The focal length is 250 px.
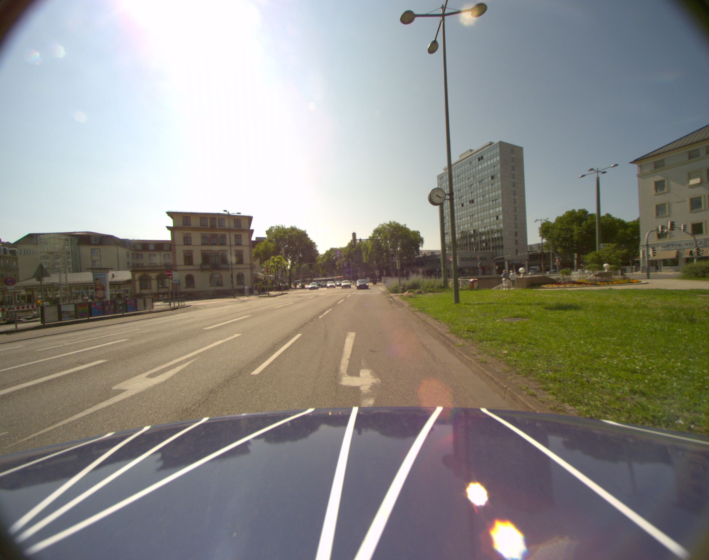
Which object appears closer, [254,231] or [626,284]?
[626,284]

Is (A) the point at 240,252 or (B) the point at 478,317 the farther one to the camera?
(A) the point at 240,252

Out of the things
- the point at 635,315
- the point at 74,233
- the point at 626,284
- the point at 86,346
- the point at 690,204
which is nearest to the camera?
the point at 635,315

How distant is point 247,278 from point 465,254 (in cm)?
6428

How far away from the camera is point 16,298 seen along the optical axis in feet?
149

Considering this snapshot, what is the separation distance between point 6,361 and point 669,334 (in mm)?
14612

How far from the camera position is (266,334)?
780 centimetres

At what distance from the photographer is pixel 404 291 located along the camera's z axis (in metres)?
21.4

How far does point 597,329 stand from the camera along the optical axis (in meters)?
5.27

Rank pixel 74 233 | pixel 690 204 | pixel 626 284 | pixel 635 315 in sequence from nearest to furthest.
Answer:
pixel 635 315 → pixel 626 284 → pixel 690 204 → pixel 74 233

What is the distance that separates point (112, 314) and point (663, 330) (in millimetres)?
24130

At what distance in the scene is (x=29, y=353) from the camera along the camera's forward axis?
7.19 meters

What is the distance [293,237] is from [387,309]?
2651 inches

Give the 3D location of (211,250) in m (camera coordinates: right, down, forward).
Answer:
(-28.19, -6.19, 48.46)

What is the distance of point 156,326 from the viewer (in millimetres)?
11234

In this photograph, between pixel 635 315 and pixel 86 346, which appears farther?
pixel 86 346

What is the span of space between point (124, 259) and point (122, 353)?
8214cm

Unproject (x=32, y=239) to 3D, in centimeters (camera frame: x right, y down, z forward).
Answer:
(-7462, -996, 5753)

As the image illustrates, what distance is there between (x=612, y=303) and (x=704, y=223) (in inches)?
2002

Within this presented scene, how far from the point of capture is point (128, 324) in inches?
507

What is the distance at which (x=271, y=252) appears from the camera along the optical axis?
2777 inches

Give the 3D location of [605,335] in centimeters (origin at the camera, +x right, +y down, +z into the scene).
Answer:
(492, 103, 491)

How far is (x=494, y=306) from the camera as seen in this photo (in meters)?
9.35
